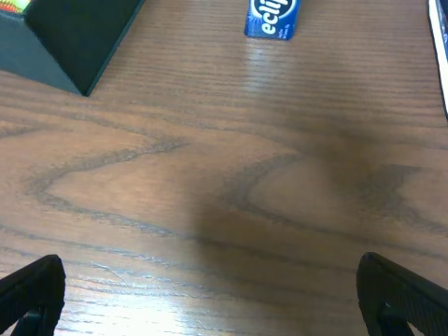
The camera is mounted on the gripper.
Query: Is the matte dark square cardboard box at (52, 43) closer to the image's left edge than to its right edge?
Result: Yes
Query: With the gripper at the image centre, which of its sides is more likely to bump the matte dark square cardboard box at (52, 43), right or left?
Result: Left
